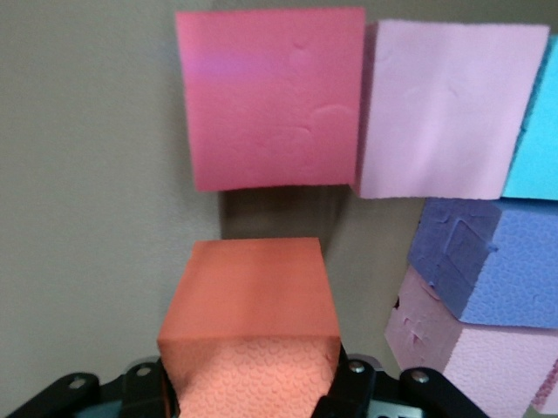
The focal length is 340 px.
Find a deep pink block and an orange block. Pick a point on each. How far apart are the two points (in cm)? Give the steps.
Deep pink block: pixel (272, 76), depth ≈ 11.1 cm
Orange block: pixel (248, 340), depth ≈ 10.8 cm
Offset in the image plane ≈ 8.6 cm
Depth offset = 11.1 − 10.8 = 0.3 cm
Distance = √(offset in the image plane² + depth offset²) = √(8.6² + 0.3²) = 8.6 cm
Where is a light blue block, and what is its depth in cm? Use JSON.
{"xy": [534, 171], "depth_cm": 13.1}
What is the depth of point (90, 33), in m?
0.15
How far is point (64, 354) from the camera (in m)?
0.23
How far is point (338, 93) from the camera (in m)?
0.12
